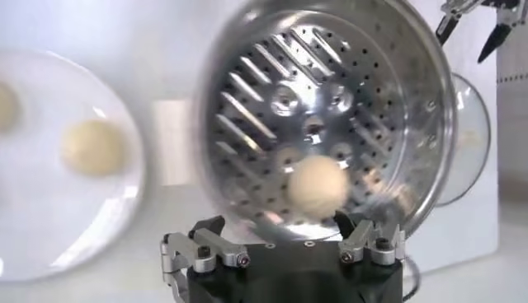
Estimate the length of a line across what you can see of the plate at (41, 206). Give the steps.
Actual span ≈ 30.8 cm
Edge pixels: (73, 62), (73, 268)
Span in the image = 268 - 62 = 206 px
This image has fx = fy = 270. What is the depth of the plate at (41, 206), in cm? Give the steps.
Distance = focal length * actual span / span in the image = 270 * 30.8 / 206 = 40.4 cm
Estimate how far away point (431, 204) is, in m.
0.31
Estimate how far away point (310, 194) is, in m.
0.31
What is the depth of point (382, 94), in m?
0.36
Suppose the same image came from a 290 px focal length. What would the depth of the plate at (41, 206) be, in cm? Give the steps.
Distance = focal length * actual span / span in the image = 290 * 30.8 / 206 = 43.4 cm
